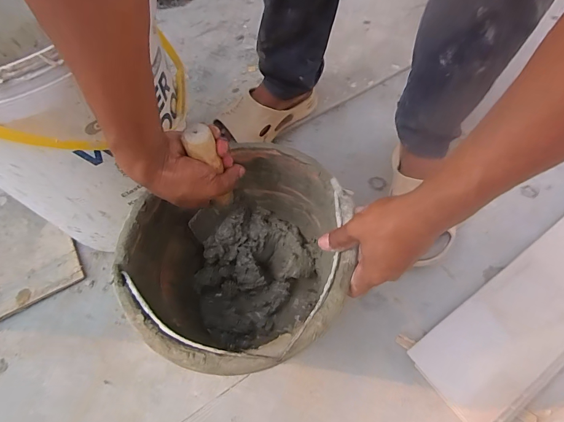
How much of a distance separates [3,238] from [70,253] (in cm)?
13.0

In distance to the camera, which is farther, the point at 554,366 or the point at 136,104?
the point at 554,366

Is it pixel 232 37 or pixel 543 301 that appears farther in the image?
pixel 232 37

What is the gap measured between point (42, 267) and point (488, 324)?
2.280 feet

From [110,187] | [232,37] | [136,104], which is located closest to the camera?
[136,104]

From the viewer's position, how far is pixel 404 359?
1.606 feet

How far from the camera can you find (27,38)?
1.695ft

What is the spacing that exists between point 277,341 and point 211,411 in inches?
8.99

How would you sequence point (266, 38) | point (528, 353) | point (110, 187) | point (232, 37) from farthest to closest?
point (232, 37)
point (266, 38)
point (528, 353)
point (110, 187)

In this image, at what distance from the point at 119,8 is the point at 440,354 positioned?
52.9cm

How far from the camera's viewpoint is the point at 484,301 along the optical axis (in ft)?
1.706

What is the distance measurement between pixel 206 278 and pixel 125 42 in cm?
36.3

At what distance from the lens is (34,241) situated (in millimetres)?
608

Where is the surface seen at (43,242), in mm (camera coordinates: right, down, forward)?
(-408, 54, 606)

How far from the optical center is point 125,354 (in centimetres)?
51.9

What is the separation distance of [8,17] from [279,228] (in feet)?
1.578

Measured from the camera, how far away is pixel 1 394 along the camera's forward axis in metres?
0.494

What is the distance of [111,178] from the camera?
429 mm

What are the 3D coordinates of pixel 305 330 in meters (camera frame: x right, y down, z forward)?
(0.022, 0.112, 0.332)

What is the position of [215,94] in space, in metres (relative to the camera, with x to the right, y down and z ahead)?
(-0.150, -0.261, 0.795)

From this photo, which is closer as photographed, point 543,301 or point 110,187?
point 110,187

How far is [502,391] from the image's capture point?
464mm

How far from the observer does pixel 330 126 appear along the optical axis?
728 millimetres
